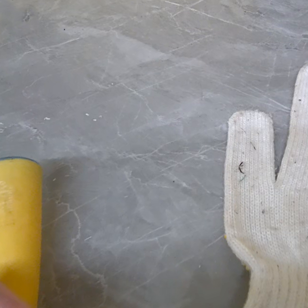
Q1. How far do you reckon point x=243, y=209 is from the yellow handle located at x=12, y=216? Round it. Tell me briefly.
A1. ~12 centimeters

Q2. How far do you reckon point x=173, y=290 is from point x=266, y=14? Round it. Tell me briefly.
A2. ~28 centimeters

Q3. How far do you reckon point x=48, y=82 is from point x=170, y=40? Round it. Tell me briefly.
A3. ~11 centimeters

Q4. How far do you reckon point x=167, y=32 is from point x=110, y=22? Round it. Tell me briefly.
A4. ~6 centimeters

